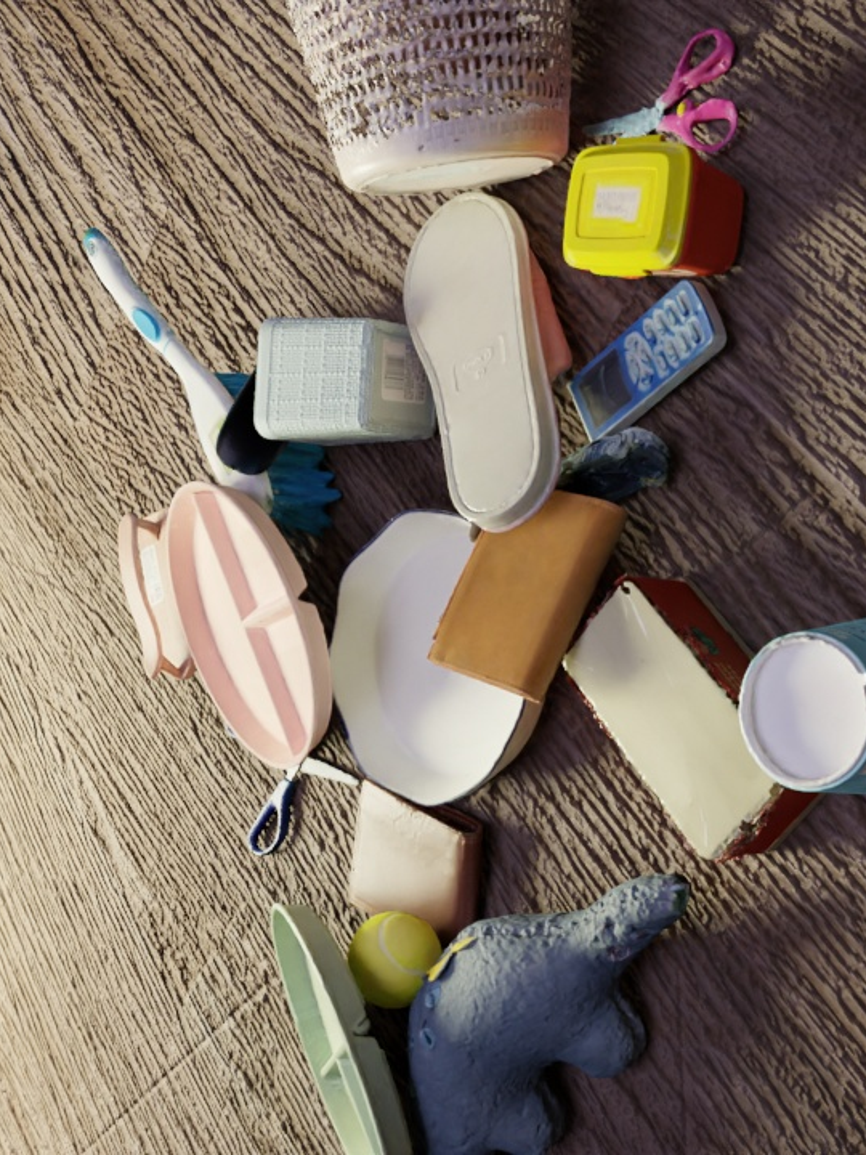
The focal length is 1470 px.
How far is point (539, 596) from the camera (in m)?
0.912
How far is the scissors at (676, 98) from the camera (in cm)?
93.1
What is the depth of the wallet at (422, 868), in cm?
105.7
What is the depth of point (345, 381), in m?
1.030
